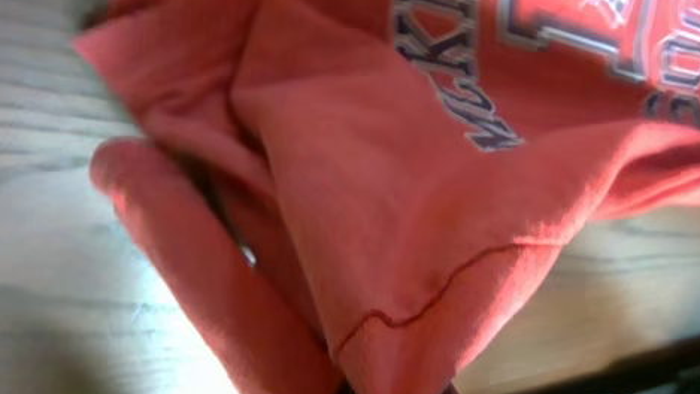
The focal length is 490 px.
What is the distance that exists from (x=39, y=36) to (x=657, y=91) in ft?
0.963

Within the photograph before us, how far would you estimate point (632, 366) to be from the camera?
1.410 ft

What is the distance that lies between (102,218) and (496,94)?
0.179 m

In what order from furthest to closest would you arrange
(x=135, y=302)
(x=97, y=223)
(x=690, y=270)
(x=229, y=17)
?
1. (x=690, y=270)
2. (x=135, y=302)
3. (x=97, y=223)
4. (x=229, y=17)

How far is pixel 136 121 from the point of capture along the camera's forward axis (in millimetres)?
189

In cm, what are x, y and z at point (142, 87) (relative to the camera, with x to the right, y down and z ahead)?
(-7.3, -3.9, 18.0)

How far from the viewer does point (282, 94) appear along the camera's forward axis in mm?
185

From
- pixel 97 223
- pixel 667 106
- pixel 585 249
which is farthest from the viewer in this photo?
pixel 585 249

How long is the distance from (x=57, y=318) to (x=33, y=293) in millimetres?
15

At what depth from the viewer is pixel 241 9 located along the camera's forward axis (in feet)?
0.603

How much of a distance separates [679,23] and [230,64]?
242mm

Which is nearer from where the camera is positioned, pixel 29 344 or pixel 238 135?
pixel 238 135

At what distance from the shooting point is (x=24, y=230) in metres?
0.195

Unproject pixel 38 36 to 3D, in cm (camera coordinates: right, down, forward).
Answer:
(-10.2, -5.3, 17.0)

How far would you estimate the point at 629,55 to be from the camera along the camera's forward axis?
0.247 m

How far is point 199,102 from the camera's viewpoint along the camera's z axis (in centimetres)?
18.8

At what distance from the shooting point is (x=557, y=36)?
228 millimetres

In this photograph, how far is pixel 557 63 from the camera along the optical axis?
234 mm

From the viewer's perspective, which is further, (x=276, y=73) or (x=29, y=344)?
(x=29, y=344)

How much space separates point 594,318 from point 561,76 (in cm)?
22.5

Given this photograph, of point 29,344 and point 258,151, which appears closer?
point 258,151

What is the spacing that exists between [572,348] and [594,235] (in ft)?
0.366

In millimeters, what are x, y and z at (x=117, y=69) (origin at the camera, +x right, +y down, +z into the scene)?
(-80, -44, 176)
